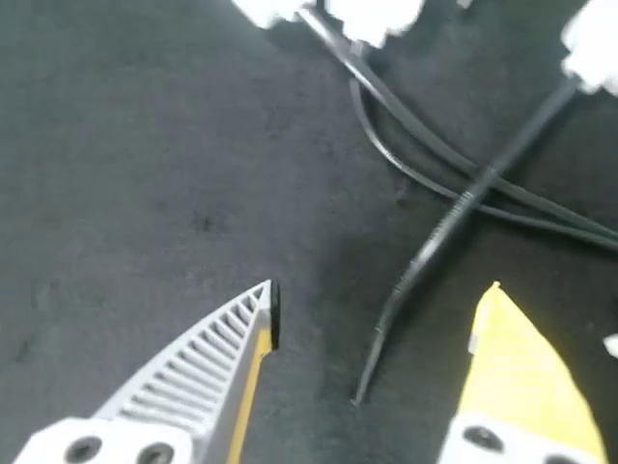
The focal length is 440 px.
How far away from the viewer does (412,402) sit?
147 millimetres

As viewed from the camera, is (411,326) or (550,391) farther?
(411,326)

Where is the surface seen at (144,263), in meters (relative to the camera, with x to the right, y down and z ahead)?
(-0.056, 0.013, 0.159)

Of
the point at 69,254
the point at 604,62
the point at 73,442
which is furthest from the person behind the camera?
the point at 69,254

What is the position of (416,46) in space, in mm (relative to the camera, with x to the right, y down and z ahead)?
(41, -62, 152)

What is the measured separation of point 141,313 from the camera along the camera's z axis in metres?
0.16

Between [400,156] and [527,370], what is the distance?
8.1 centimetres

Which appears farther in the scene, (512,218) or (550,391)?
(512,218)

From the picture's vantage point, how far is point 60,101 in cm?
16.4

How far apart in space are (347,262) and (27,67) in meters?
0.14

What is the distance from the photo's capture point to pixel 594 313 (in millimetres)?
143

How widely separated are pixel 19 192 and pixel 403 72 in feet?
0.48

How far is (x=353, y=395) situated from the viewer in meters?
0.15

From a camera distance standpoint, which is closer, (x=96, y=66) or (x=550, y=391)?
(x=550, y=391)

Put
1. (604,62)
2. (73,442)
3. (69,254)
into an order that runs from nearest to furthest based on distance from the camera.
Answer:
(73,442)
(604,62)
(69,254)

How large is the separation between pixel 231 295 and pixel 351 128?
0.07 metres

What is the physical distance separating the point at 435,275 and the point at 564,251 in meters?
0.04

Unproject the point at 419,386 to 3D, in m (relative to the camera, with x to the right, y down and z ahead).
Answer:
(0.040, 0.053, 0.147)

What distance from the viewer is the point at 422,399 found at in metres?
0.15

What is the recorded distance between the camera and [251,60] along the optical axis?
15.7cm

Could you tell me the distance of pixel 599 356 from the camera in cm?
14.3

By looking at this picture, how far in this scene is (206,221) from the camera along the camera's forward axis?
0.515 ft

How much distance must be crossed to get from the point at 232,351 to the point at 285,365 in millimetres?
59
